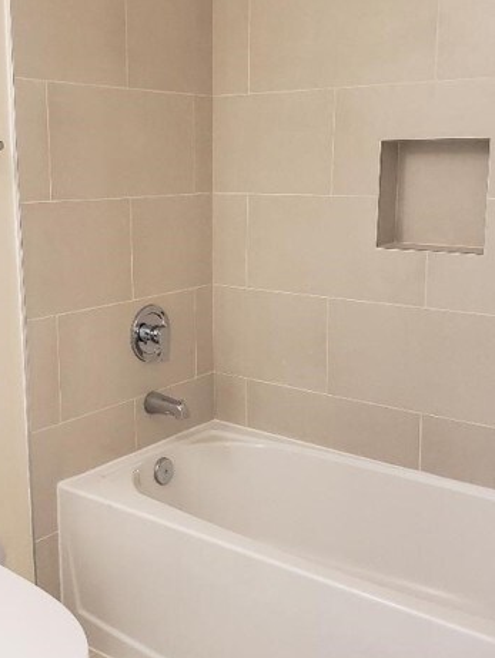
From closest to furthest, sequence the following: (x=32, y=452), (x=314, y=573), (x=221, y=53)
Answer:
(x=314, y=573) < (x=32, y=452) < (x=221, y=53)

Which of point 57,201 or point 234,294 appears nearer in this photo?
point 57,201

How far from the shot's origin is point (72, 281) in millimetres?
2173

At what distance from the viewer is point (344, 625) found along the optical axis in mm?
1778

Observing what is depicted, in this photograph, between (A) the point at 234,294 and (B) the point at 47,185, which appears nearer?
(B) the point at 47,185

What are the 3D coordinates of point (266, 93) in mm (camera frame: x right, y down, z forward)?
(56, -723, 2454)

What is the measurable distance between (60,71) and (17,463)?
3.42ft

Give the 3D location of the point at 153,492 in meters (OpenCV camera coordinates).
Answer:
(-0.29, 0.50, 2.45)

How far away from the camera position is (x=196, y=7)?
8.08ft

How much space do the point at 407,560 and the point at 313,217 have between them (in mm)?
1043

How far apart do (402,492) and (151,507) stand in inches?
28.9

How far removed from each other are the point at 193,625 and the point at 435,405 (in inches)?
35.3

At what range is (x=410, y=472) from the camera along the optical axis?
7.75 feet

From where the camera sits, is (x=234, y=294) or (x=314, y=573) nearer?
(x=314, y=573)

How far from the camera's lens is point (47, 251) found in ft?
6.88

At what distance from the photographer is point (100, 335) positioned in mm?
2284

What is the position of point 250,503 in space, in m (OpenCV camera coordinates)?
(0.01, 0.57, 2.61)

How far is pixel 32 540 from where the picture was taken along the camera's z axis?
220 cm

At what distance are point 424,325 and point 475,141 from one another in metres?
0.52

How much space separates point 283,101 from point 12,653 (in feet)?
5.54

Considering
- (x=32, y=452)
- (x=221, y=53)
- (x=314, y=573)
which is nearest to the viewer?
(x=314, y=573)

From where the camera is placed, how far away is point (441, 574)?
2.29 meters

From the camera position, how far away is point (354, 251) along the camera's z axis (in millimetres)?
2364
